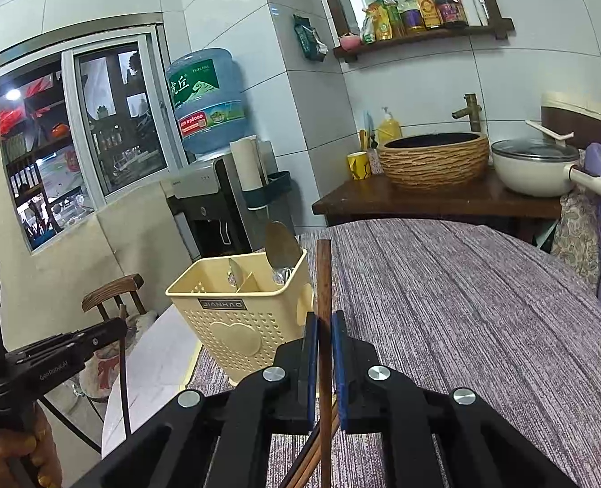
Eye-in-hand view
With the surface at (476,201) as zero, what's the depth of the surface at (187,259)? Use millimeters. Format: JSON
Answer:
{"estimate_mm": 503}
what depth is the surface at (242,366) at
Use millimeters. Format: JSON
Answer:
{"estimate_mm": 291}
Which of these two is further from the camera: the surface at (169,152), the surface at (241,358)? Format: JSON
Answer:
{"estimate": "surface at (169,152)"}
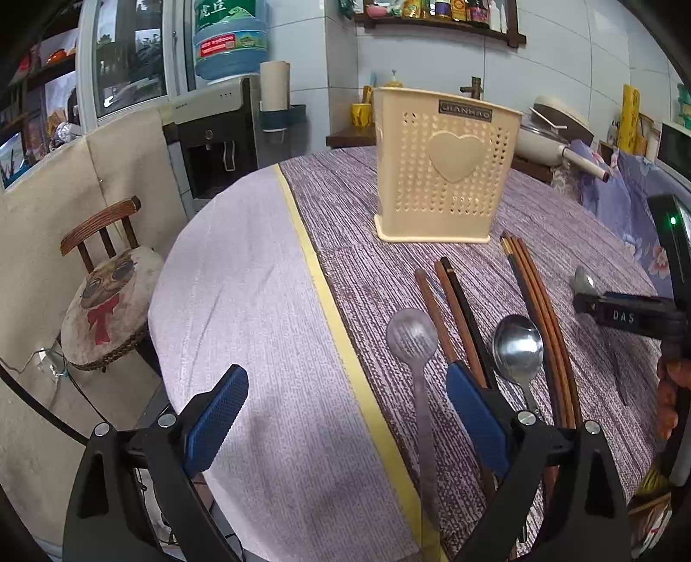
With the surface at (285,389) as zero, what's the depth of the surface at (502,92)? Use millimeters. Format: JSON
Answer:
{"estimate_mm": 642}
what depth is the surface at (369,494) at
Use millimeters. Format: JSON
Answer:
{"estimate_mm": 104}
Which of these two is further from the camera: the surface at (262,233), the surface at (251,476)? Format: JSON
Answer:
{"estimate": "surface at (262,233)"}
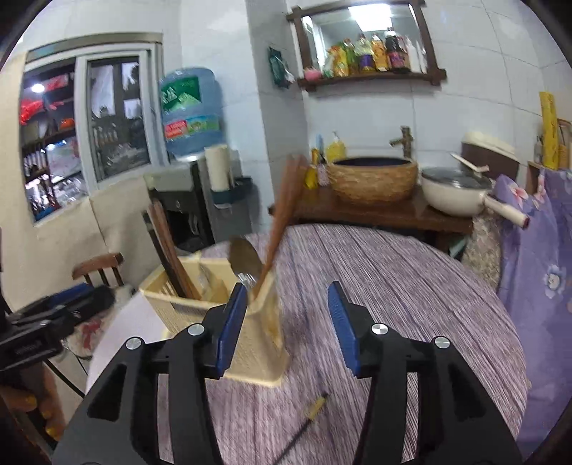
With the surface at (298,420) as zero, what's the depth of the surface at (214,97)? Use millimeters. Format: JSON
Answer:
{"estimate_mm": 608}
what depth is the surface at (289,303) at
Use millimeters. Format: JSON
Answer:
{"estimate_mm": 377}
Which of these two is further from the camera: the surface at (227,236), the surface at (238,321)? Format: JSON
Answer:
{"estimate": "surface at (227,236)"}
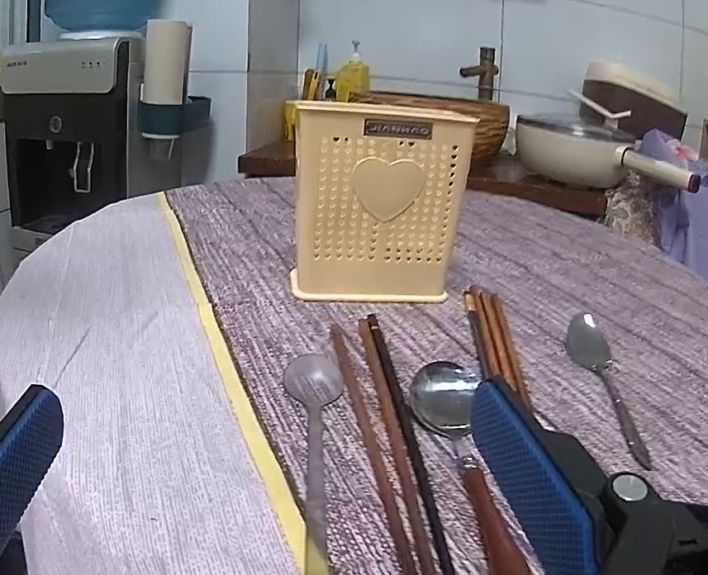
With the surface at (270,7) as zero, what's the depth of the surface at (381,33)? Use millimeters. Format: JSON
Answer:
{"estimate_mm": 219}
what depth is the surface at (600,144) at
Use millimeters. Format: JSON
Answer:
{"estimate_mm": 902}
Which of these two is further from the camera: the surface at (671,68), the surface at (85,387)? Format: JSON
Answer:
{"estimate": "surface at (671,68)"}
